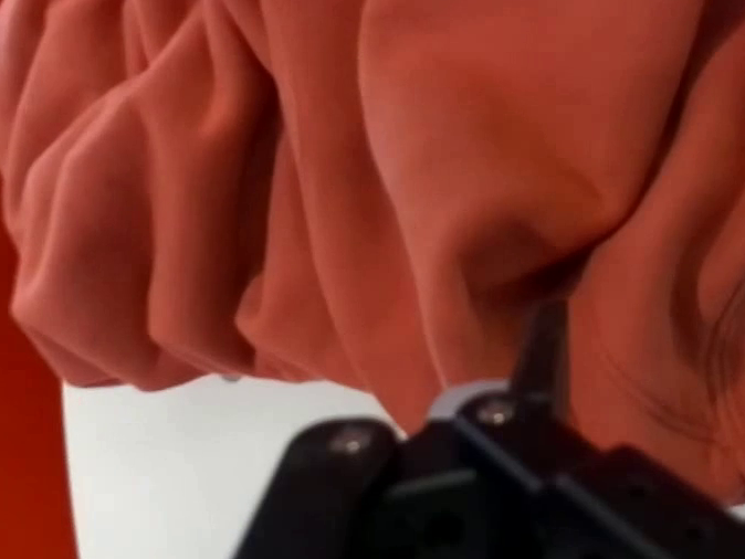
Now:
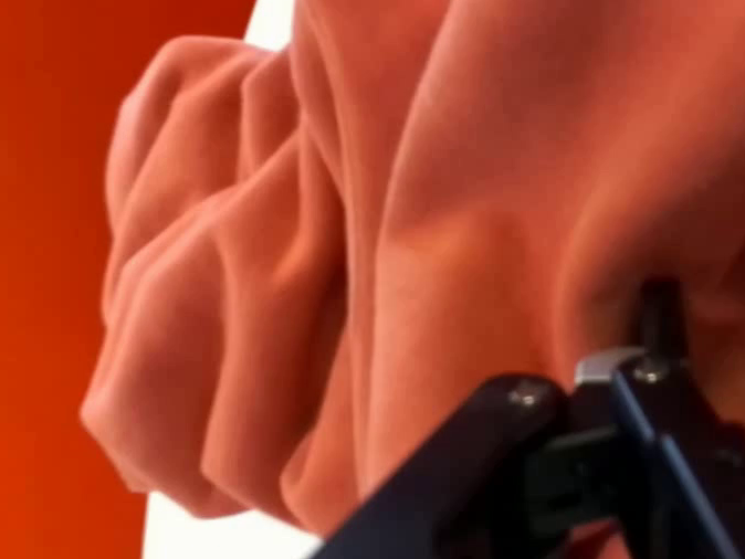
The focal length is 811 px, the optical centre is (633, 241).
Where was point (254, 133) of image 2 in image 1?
[148, 23]
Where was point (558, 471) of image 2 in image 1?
on the gripper
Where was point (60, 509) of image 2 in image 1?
out of view
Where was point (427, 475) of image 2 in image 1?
on the gripper
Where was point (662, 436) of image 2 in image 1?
on the gripper
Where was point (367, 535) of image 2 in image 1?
on the gripper
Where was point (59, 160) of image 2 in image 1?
out of view
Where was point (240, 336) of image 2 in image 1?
[176, 192]
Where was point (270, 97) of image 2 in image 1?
out of view
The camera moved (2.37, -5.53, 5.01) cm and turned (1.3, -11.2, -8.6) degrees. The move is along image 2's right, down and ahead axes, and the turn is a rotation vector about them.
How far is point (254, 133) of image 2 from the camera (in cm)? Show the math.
In image 1: (148, 23)
Lens distortion: small
Corrected for the turn = (148, 23) rotated by (-1.3, 11.2, 8.6) degrees = (377, 8)
Parallax in y = 8 − 133 = -125 px
Pixels from centre = 8 − 241 = -233 px
Depth = (focal length × move down − pixels from centre × move ahead) / parallax = (811 × (-5.53) − (-233) × 5.01) / (-125) = (-4484.83 − (-1167.33)) / (-125) = -3317.5 / (-125) = 26.5 cm
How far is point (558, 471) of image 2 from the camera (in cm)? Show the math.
In image 1: it moves with the camera, so can't triangulate
Depth by eye ≈ 11.5 cm
